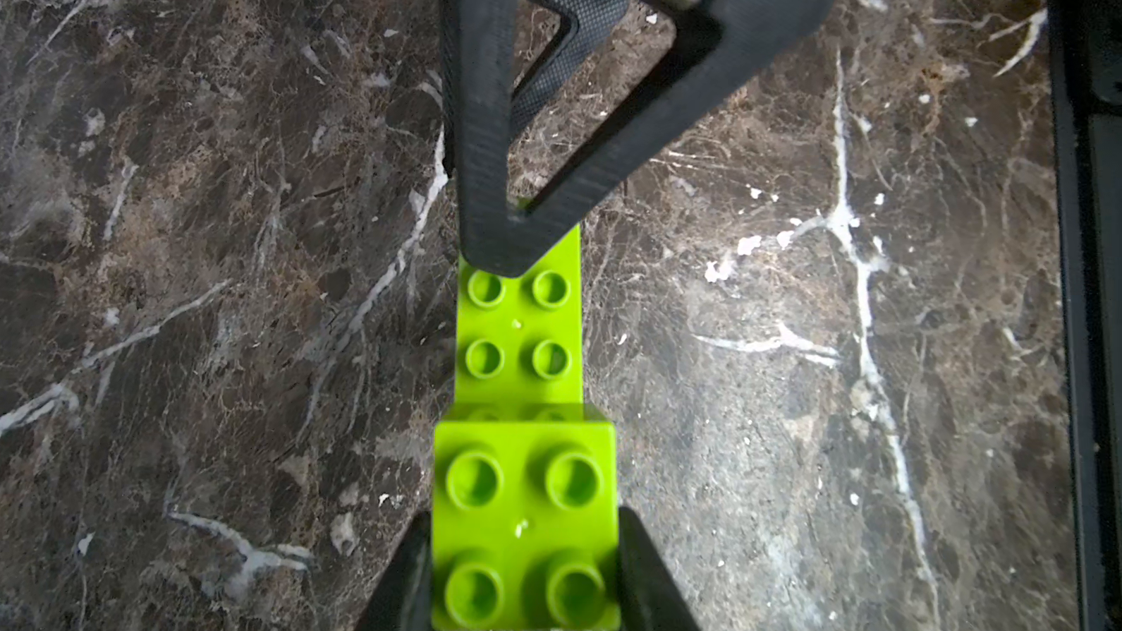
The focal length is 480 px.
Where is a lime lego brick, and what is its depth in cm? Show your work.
Location: (522, 493)
Edge pixels: (436, 430), (614, 430)
Apparent size = 614 - 436 = 178 px
Real size: about 3.1 cm
Depth = focal length * real size / apparent size = 480 * 3.1 / 178 = 8.4 cm
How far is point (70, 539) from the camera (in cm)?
22.3
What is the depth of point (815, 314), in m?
0.244
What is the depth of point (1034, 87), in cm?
27.2
